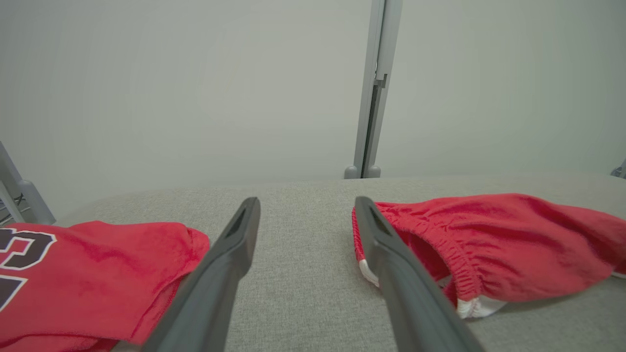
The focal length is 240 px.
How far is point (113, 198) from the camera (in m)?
0.380
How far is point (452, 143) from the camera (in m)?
0.738
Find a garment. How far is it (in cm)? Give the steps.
Pixel: (507, 247)
Edges: (499, 194), (507, 302)
Size in pixels = √((507 - 499)² + (302 - 194)²) = 108 px
Real size ≈ 8.6 cm
Distance from the camera = focal length × real size / size in pixels = 240 × 8.6 / 108 = 19.1 cm
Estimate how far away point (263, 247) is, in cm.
25.6
